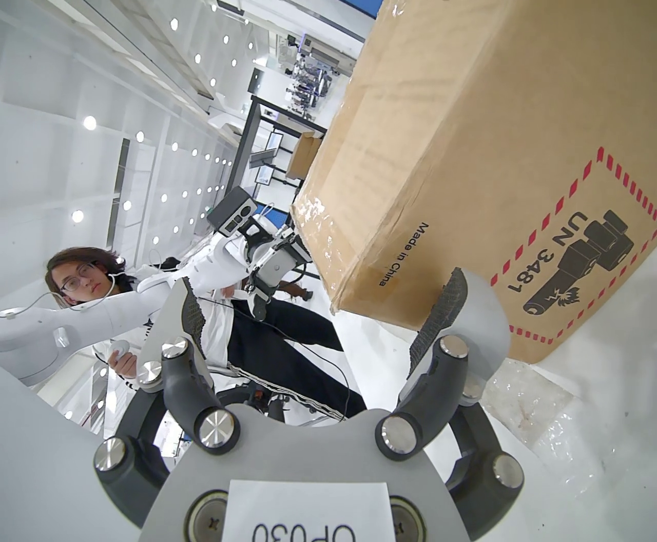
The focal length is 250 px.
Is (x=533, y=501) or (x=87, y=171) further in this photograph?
(x=87, y=171)

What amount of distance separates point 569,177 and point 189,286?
0.555 feet

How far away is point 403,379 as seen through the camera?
0.926 ft

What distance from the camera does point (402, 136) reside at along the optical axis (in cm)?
10.4

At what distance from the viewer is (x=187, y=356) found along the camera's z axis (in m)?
0.078

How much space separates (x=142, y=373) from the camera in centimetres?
7.8

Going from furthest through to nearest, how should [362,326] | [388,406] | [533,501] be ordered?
[362,326], [388,406], [533,501]

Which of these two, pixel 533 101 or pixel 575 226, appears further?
pixel 575 226

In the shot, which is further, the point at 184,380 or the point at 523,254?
the point at 523,254

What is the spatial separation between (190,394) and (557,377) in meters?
0.213

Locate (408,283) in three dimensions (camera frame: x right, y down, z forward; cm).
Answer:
(4.4, 1.1, 11.6)

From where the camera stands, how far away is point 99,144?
11.806 ft

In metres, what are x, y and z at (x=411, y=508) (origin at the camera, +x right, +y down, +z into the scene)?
(0.019, 0.050, 0.046)

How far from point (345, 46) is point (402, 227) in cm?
456.0

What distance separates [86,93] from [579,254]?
198.61 inches

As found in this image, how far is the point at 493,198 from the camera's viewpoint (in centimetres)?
9.7

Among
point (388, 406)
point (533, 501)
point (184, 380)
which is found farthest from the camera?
point (388, 406)

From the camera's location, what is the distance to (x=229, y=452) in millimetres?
56

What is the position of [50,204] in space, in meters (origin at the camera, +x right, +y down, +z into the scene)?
(-3.660, -0.784, 3.208)

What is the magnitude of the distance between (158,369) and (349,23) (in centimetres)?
455.7

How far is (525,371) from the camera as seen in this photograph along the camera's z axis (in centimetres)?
16.6

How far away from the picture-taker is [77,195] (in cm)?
352.9

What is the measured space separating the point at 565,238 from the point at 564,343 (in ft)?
0.295
